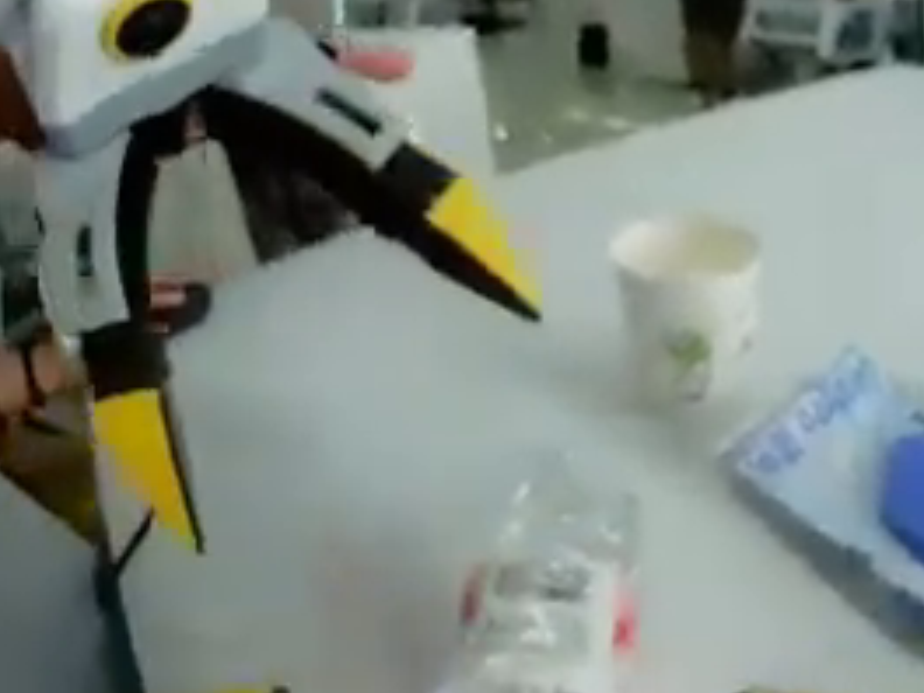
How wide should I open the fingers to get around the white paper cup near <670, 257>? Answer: I'd put it at 6.0 cm.
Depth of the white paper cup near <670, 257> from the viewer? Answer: Around 35.7 cm.
